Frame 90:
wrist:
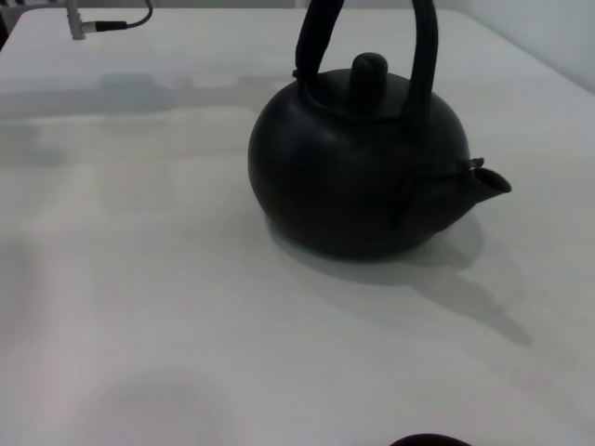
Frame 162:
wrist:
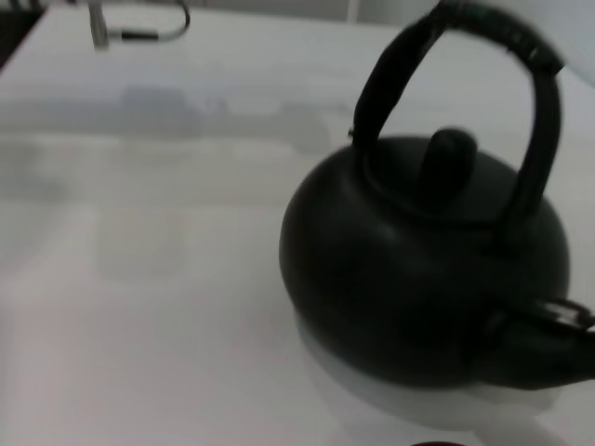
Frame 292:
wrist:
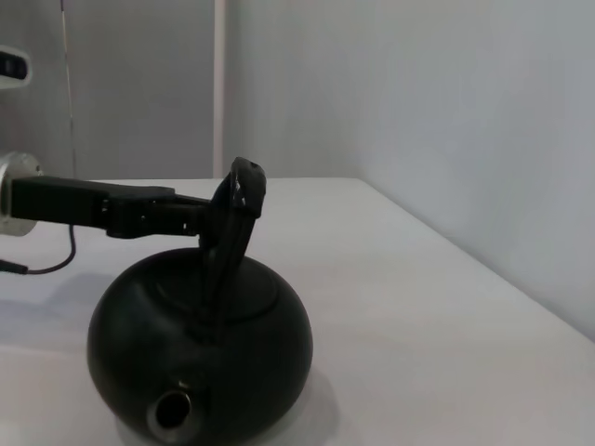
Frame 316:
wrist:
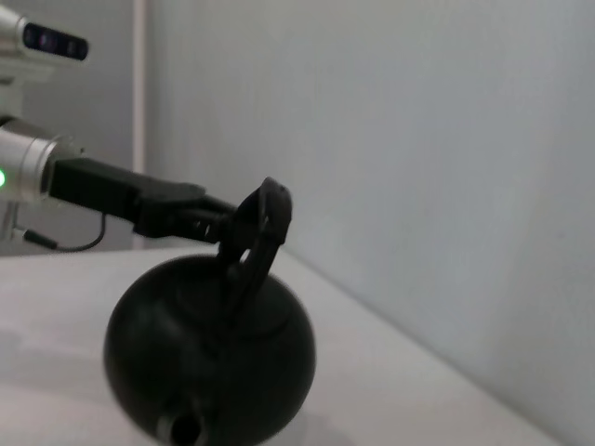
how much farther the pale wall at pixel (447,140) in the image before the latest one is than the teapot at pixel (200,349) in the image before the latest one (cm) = 35
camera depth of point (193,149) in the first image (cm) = 44
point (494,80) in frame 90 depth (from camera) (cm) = 59
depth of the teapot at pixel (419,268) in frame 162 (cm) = 22
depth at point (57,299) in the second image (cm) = 28
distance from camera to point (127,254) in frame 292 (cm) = 56
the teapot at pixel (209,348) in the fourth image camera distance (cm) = 31
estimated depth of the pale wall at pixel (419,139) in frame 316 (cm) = 58
